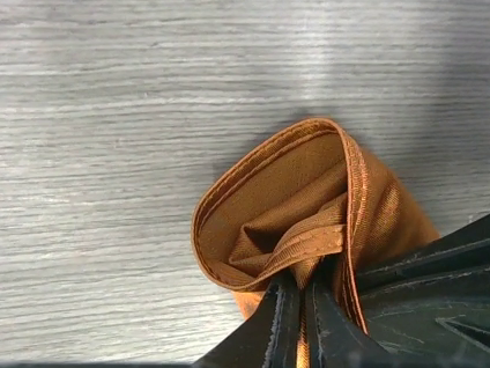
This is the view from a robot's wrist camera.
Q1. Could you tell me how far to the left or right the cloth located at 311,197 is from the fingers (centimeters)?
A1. 0.4 cm right

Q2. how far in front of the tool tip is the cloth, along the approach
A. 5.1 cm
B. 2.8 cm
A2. B

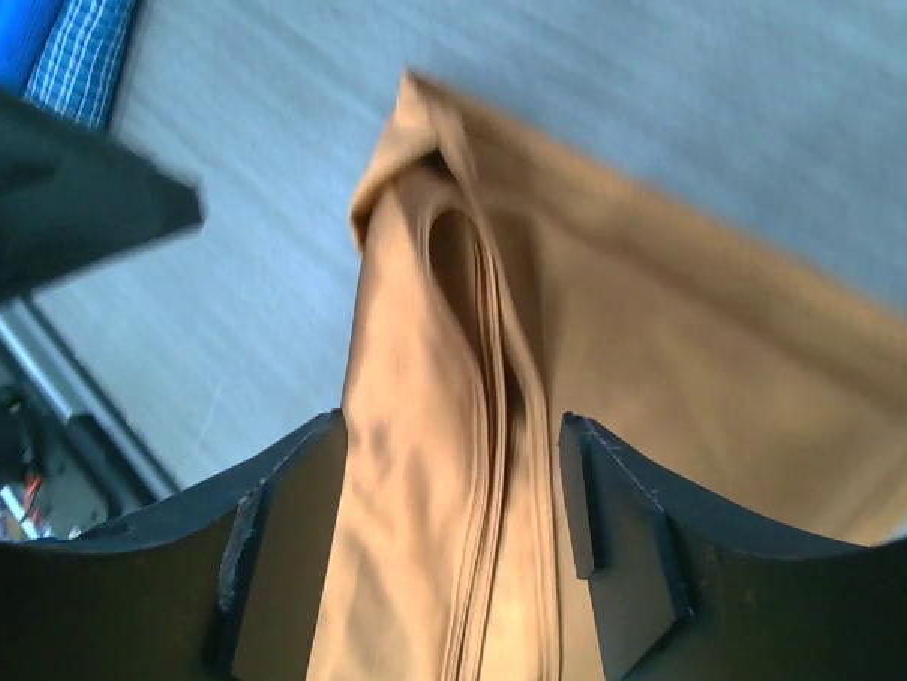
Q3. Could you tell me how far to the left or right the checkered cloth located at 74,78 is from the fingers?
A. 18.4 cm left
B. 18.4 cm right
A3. A

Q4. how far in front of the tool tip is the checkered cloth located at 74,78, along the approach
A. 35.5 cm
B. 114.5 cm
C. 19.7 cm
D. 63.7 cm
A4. C

